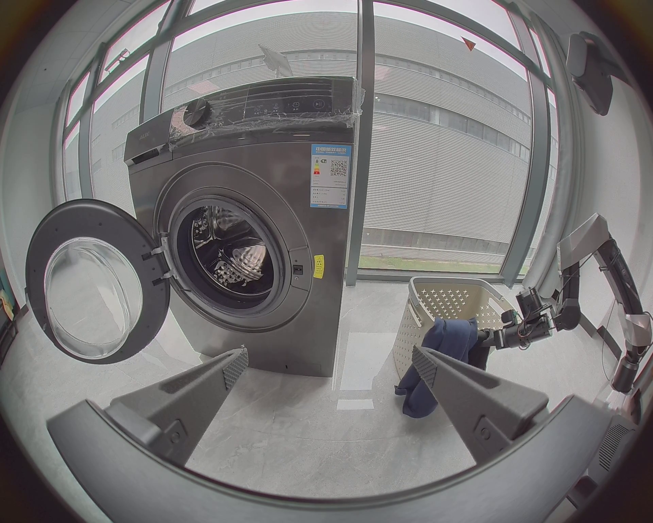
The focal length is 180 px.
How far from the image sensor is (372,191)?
1.03 m

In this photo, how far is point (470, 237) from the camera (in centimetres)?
113.8

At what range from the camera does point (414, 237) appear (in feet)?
3.81

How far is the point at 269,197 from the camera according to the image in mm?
313

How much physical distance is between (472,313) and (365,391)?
0.56 metres

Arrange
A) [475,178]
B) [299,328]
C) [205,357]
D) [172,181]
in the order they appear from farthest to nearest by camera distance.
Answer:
1. [475,178]
2. [205,357]
3. [299,328]
4. [172,181]

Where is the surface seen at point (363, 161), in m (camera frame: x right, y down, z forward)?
(0.193, -0.511, 0.828)

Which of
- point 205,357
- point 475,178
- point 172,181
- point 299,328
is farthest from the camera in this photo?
point 475,178

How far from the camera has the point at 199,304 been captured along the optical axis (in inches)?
18.61

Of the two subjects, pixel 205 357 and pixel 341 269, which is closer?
pixel 341 269

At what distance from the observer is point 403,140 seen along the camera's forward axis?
88.3cm

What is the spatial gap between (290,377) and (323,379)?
12.7 cm

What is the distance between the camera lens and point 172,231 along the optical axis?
36.0cm

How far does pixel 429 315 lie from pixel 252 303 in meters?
0.49

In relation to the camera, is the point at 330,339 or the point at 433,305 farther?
the point at 433,305

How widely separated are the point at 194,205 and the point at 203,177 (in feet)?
0.22

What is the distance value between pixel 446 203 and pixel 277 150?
47.68 inches

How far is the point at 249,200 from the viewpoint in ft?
1.05

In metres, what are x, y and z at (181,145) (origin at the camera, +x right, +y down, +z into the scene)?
(-0.296, -0.237, 0.257)

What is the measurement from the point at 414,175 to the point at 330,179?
96.4 centimetres

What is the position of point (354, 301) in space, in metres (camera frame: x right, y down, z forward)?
(0.172, 0.241, 1.029)

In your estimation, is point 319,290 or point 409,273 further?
point 409,273

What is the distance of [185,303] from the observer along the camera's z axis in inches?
18.44
